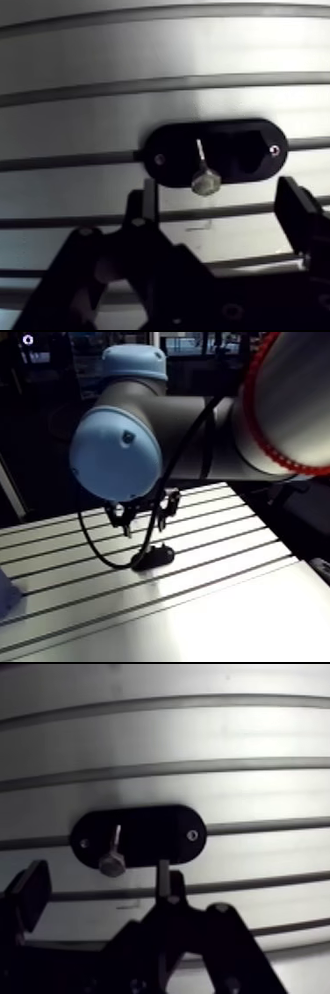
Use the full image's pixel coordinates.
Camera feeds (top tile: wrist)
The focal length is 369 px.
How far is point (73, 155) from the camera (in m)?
0.264
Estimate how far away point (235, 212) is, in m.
0.283
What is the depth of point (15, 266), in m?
0.294
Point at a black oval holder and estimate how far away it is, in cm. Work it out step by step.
Position in the image: (249, 152)
Endpoints: (139, 158), (288, 148)
Span in pixels = sqrt((288 - 139)^2 + (158 - 148)^2) = 149 px
Actual span: about 10.7 cm
Distance = focal length * actual span / span in pixels = 369 * 10.7 / 149 = 26.5 cm
